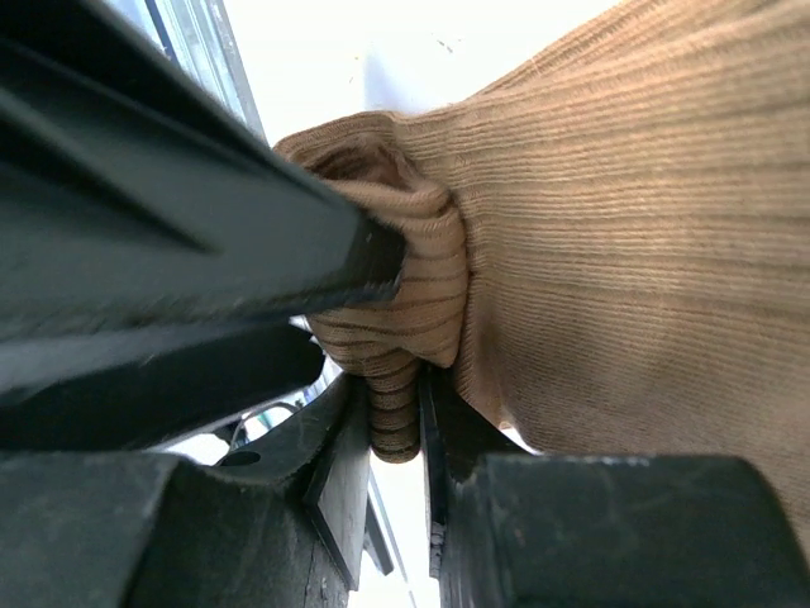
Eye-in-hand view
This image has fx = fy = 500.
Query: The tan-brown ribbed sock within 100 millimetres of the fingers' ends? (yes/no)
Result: yes
